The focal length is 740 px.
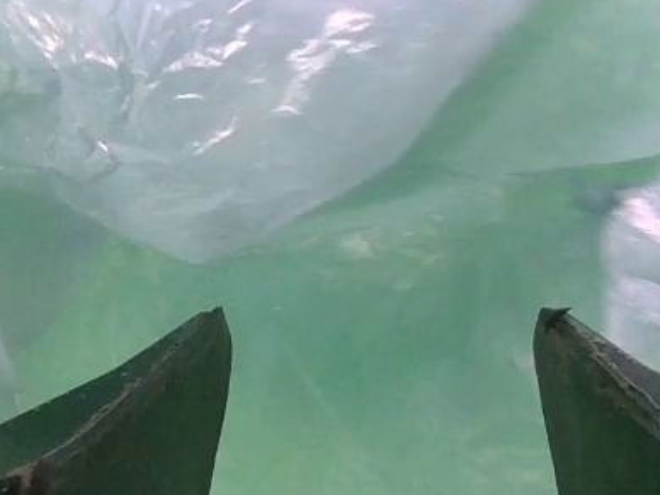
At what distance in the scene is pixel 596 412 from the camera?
10.4cm

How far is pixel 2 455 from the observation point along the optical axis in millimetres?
80

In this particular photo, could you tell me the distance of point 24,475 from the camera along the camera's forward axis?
0.234 feet

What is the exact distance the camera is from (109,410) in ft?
0.306

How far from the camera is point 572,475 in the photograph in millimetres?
118

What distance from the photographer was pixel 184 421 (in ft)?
0.384

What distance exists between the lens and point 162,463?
0.347ft

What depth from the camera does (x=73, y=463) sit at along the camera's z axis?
78 mm
